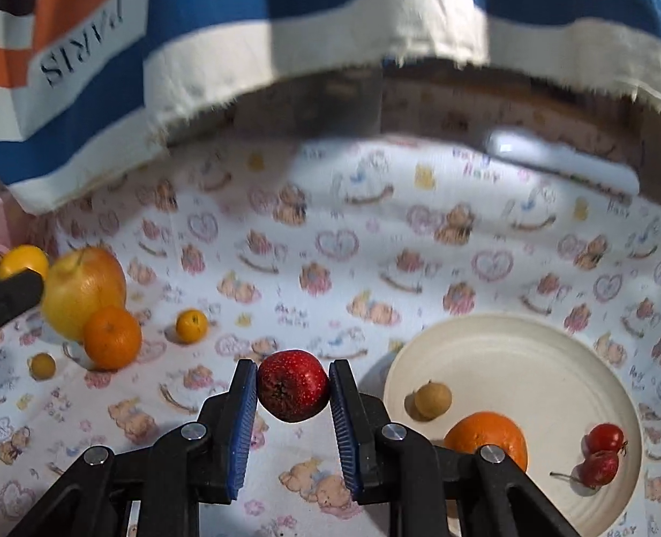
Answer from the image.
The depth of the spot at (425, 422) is 0.180m.
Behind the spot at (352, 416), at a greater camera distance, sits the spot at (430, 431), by 0.089m.
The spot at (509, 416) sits 0.180m from the camera.
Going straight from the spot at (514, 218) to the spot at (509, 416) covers 0.141m.
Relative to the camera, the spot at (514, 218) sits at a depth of 0.221m.
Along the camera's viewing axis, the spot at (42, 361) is 0.184m out.
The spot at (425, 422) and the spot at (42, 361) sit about 0.294m from each other.
